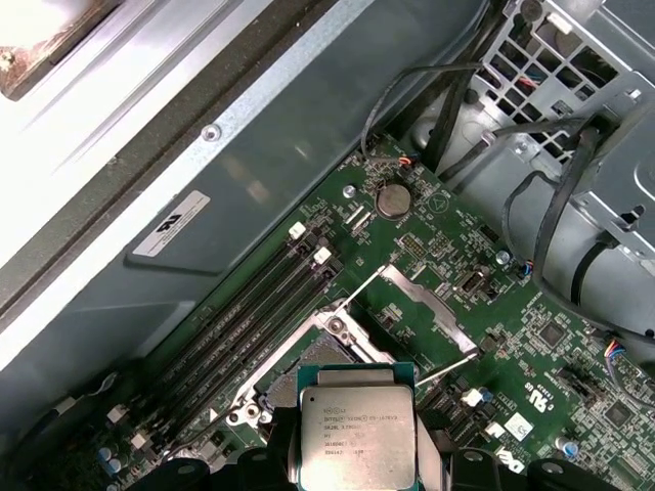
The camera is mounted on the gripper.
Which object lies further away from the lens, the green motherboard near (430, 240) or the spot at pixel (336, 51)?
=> green motherboard near (430, 240)
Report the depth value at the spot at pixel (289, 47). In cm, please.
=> 10.4
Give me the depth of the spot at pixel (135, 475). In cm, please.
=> 24.0
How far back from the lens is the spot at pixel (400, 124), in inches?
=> 10.6
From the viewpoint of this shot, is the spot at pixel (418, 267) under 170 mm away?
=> No
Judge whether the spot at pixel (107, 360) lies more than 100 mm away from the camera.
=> Yes
